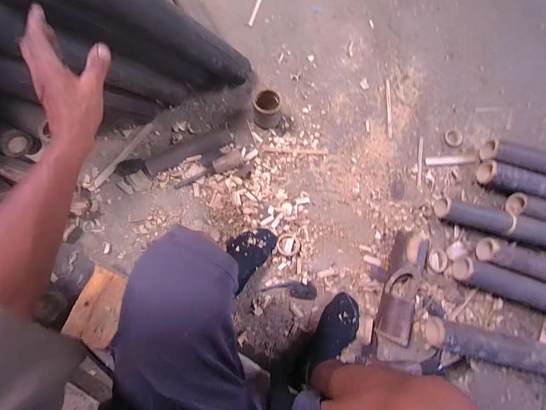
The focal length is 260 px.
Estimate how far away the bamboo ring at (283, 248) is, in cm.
72.2
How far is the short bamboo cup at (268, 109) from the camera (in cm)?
75.0
